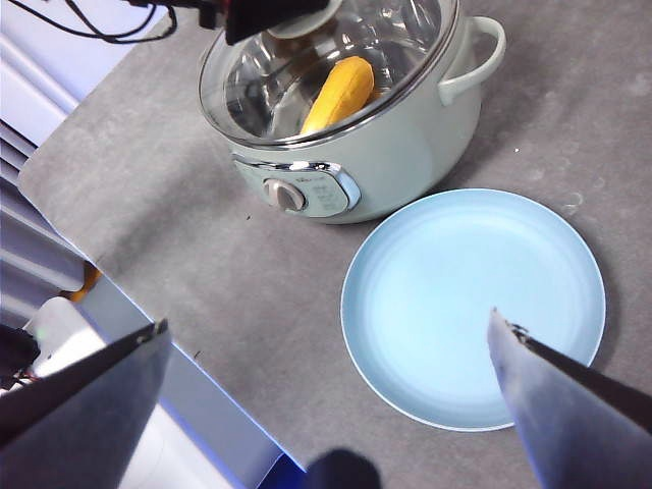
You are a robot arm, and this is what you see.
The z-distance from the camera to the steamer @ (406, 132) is 35.9 cm.
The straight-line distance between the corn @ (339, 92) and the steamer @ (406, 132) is 11.3 cm.
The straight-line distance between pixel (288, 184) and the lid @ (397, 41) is 20.9 cm.
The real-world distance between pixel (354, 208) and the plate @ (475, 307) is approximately 13.3 cm.
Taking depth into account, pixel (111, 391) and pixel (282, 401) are 32.2 cm apart.
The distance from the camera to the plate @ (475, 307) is 37.5 cm.
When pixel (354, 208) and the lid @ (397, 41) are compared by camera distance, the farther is the lid @ (397, 41).
